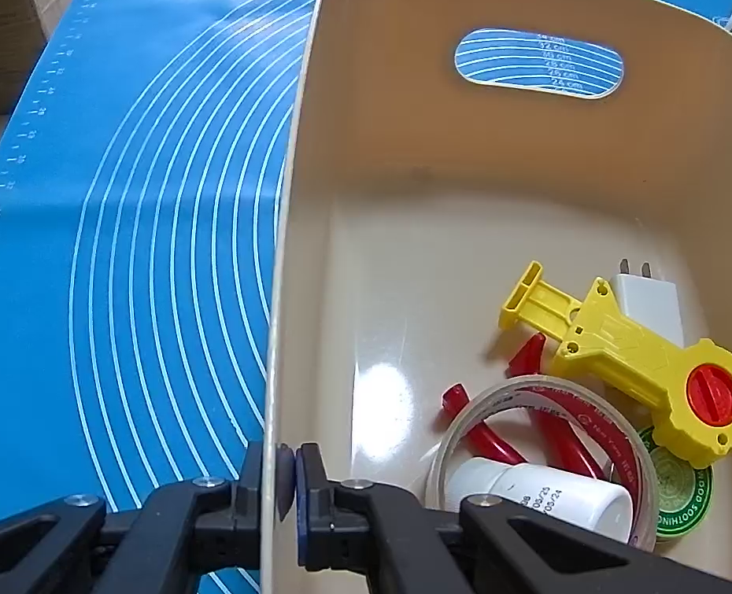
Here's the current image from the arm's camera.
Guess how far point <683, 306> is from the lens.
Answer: Around 0.261 m.
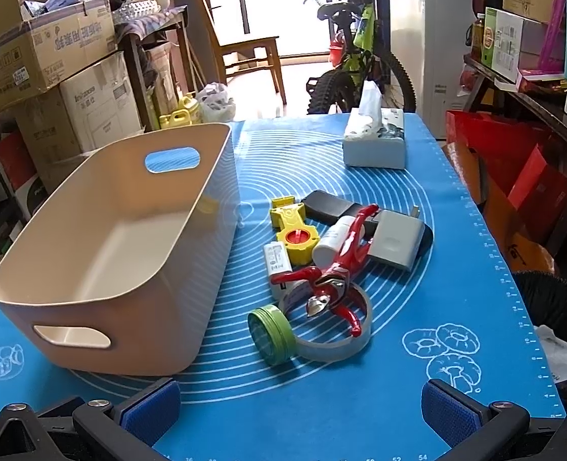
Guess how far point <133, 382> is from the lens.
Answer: Around 0.308 m.
